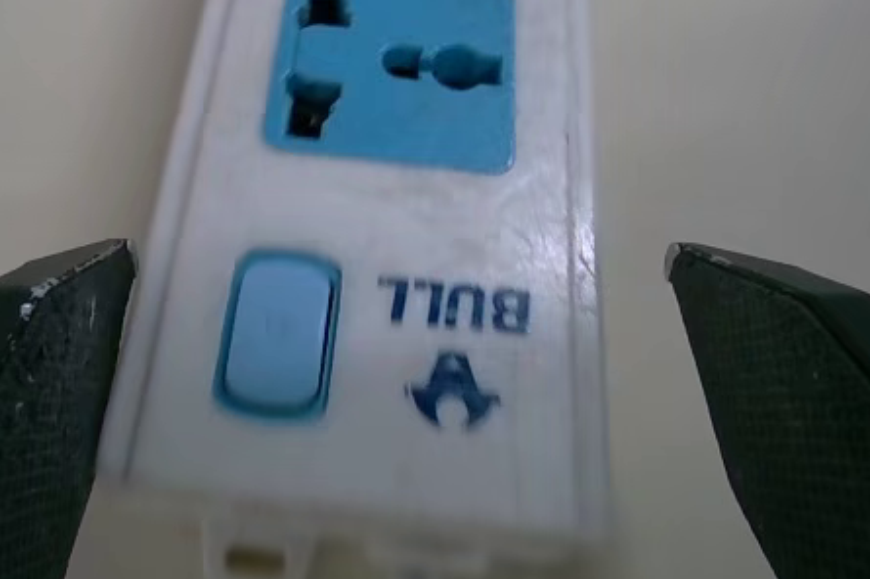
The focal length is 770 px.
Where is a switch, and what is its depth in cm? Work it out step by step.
Location: (280, 331)
Edges: (269, 417), (287, 254)
Apparent span = √((287 - 269)² + (417 - 254)²) = 164 px
True span ≈ 1.8 cm
Distance = focal length × true span / apparent span = 770 × 1.8 / 164 = 8.5 cm
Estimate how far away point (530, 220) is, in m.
0.095
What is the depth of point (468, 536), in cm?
8.0
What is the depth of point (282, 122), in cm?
9.8
